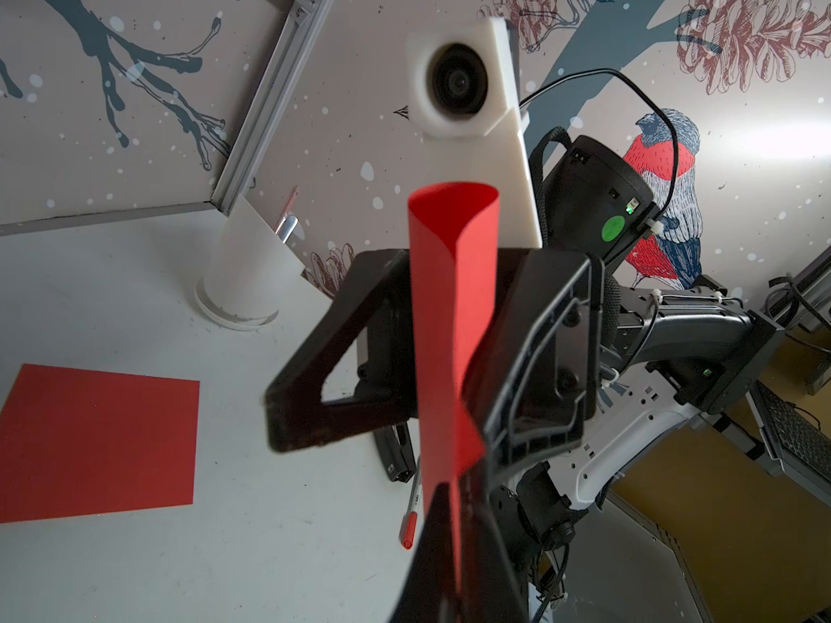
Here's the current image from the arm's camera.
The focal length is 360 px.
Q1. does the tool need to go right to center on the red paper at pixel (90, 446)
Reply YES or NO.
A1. NO

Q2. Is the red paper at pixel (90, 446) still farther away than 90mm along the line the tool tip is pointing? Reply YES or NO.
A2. YES

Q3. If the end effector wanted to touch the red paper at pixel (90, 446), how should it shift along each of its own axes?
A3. 346mm left, 183mm down, 177mm forward

